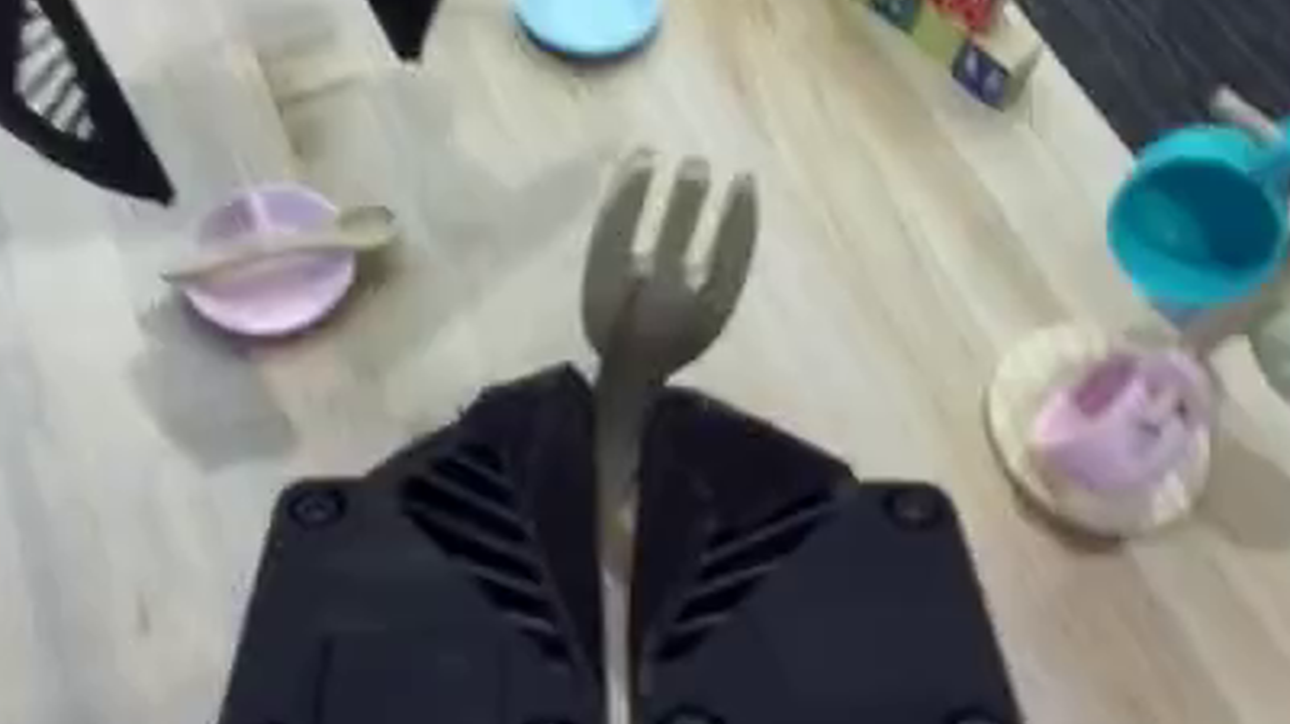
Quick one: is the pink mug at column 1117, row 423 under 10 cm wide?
yes

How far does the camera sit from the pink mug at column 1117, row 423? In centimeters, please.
Roughly 44.7 cm.

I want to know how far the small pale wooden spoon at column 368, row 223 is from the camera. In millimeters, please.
551 mm.

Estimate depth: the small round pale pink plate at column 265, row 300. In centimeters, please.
Looks like 53.3 cm.

